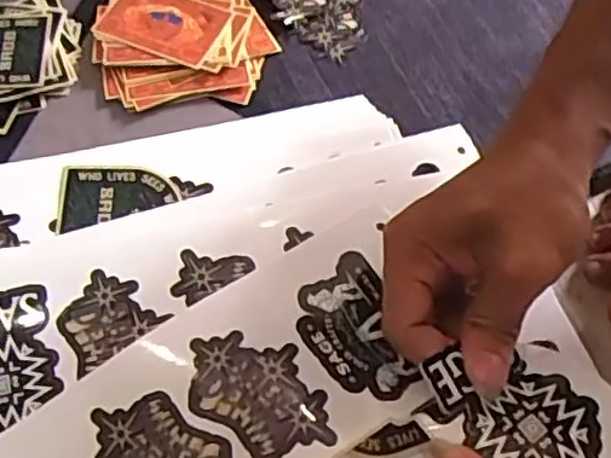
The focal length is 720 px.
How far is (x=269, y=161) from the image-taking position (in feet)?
1.337

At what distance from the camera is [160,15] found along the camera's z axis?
0.468m

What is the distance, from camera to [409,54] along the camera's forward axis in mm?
482

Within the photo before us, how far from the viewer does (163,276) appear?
36.6cm

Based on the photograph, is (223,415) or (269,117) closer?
(223,415)

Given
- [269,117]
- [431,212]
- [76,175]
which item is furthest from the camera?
[269,117]

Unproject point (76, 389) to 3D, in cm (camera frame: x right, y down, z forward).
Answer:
(-11.0, 7.7, 33.6)

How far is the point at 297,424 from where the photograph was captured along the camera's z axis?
1.066 ft

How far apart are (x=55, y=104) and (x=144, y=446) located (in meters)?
0.230

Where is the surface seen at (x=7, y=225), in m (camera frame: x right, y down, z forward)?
(-0.161, -0.002, 0.375)

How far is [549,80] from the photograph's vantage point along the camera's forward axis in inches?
13.11

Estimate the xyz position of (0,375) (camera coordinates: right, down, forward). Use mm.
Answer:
(-148, 71, 336)

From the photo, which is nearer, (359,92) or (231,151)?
(231,151)

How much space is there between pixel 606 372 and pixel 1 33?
0.412 m

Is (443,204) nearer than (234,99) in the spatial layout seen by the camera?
Yes

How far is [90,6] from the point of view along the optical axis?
475mm

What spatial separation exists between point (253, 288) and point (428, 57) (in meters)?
0.213

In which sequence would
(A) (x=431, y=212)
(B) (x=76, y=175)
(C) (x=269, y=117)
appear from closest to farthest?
(A) (x=431, y=212), (B) (x=76, y=175), (C) (x=269, y=117)

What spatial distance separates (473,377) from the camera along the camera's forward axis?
12.24 inches

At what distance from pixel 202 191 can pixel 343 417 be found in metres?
0.146

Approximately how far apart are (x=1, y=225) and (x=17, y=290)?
0.043 metres

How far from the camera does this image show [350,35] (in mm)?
482
